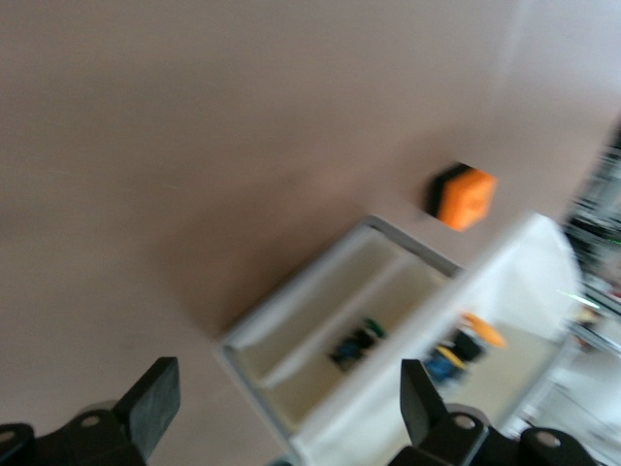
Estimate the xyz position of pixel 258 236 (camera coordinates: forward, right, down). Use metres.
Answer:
(0.433, -0.063, -0.001)

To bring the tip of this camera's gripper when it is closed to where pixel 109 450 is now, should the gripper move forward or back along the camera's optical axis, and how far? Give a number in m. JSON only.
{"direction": "back", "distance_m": 0.075}

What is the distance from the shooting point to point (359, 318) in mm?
500

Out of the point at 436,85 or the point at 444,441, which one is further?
the point at 436,85

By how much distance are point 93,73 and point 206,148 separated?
10.2 centimetres

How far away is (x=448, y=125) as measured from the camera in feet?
1.808

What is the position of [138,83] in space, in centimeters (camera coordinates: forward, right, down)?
(27.5, -12.9, -11.4)

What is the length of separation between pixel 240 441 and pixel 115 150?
1.872 ft

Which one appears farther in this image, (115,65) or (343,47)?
(343,47)

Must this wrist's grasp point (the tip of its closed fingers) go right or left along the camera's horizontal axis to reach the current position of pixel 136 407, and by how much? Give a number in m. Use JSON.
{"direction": "left", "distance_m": 0.044}

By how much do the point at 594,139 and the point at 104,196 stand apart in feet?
3.916

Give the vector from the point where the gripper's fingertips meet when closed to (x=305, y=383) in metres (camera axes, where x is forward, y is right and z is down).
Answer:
(0.300, 0.000, 0.119)

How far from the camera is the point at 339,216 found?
0.505m

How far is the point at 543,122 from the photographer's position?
0.754m

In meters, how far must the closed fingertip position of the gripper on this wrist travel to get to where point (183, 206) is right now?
0.236

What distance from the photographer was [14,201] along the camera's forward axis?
266 mm

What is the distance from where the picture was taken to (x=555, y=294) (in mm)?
361

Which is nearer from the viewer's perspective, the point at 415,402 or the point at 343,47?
the point at 415,402

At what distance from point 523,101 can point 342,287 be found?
0.464 meters

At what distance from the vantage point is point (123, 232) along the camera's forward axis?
1.078ft

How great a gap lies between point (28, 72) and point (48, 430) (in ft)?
1.175

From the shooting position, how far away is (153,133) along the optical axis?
0.987ft

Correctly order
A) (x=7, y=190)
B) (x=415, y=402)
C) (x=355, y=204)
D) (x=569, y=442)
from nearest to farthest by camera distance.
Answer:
1. (x=569, y=442)
2. (x=415, y=402)
3. (x=7, y=190)
4. (x=355, y=204)

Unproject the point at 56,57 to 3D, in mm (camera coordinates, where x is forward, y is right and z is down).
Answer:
(239, -165, -115)

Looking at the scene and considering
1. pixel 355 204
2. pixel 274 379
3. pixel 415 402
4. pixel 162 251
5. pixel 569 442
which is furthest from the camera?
pixel 355 204

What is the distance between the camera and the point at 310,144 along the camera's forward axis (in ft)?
1.338

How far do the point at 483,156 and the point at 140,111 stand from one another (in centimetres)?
58.2
